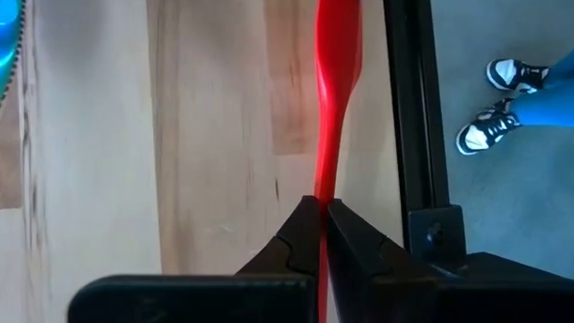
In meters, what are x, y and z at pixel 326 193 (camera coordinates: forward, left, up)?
(0.105, -0.013, -0.011)

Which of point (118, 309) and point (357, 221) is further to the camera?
point (357, 221)

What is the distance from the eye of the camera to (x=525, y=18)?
93.6 centimetres

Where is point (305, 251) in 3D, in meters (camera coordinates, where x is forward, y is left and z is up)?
(0.067, -0.004, -0.020)

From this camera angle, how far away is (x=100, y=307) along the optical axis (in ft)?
0.117

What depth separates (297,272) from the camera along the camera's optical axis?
0.059m

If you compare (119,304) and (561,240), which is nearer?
(119,304)

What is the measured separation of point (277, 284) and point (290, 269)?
2.6 cm

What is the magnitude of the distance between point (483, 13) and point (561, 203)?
64.0cm

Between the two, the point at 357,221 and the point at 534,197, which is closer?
the point at 357,221

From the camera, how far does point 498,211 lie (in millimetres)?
910

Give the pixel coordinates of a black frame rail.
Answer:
(416, 133)

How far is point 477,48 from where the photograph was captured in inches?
35.91

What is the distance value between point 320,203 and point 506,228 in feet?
3.501

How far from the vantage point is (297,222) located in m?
0.083

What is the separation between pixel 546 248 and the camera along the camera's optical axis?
930mm

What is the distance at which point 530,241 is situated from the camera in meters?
0.924

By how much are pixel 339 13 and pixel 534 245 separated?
1156mm
